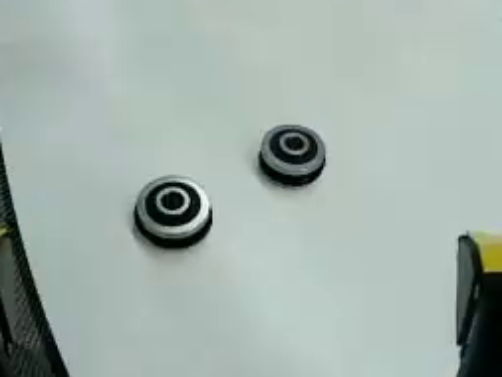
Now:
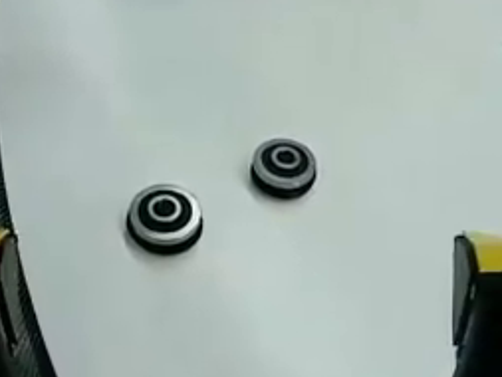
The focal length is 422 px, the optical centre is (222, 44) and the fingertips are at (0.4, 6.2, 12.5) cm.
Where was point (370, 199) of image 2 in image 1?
[378, 184]
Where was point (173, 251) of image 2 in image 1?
[182, 244]
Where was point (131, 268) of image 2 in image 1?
[140, 263]
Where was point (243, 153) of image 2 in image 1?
[250, 140]
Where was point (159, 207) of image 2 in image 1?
[167, 200]
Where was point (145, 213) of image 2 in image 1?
[153, 206]
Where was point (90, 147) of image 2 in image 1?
[93, 139]
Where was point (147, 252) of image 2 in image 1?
[156, 247]
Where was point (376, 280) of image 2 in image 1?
[387, 268]
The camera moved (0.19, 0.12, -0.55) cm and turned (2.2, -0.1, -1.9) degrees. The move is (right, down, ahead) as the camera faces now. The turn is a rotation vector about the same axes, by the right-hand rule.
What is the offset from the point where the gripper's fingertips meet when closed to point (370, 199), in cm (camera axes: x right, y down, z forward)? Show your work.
In image 1: (378, 184)
Lens distortion: too large to triangulate
Depth by eye ≈ 26.2 cm
Right of the camera ≈ 10.1 cm
Down from the camera ≈ 10.6 cm
Offset = (right, down, depth) - fingertips = (10.1, 10.6, 26.2) - (0.4, 6.2, 12.5) = (9.7, 4.4, 13.7) cm
Between the fingers? no
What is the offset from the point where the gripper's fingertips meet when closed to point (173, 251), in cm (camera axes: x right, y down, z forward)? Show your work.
In image 1: (182, 244)
Lens distortion: too large to triangulate
Depth by eye ≈ 21.7 cm
Right of the camera ≈ -2.8 cm
Down from the camera ≈ 11.7 cm
Offset = (right, down, depth) - fingertips = (-2.8, 11.7, 21.7) - (0.4, 6.2, 12.5) = (-3.2, 5.5, 9.2) cm
Between the fingers? no
